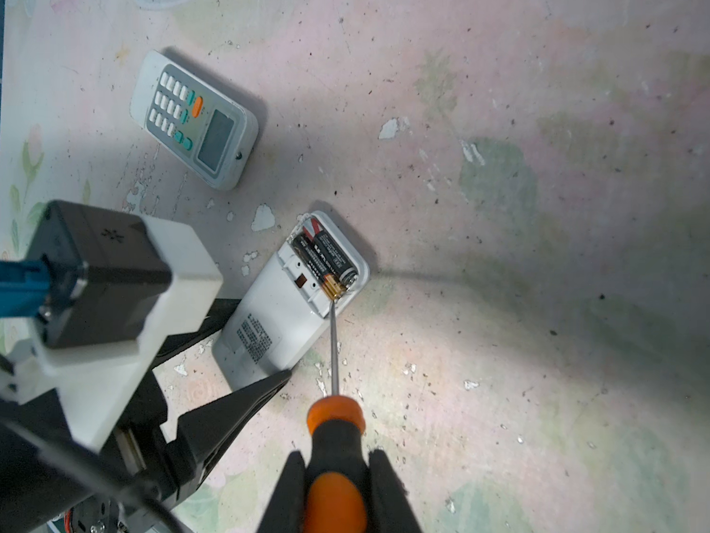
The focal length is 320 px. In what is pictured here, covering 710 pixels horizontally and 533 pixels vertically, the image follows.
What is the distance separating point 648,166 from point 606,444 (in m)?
0.112

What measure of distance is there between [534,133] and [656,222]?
6.0 centimetres

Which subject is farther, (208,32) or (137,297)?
(208,32)

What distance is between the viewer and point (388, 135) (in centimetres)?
19.0

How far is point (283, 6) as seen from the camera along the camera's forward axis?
8.74 inches

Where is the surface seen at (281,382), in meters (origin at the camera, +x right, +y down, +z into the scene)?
(-0.047, 0.069, 0.197)

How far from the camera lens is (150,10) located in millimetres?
282

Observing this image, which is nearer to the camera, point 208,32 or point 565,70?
point 565,70

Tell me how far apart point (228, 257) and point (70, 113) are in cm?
28.0

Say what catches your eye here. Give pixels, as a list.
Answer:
- screwdriver (334, 414)

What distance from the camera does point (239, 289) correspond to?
23.3 cm

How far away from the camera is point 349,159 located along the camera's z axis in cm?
19.9

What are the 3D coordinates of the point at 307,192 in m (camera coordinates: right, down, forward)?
(-0.031, -0.044, 0.211)

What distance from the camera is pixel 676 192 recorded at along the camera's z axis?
5.52 inches

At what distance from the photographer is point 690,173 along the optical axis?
0.456 feet

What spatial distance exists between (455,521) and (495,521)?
20 millimetres

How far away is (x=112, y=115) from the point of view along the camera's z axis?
304mm

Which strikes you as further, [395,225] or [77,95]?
[77,95]
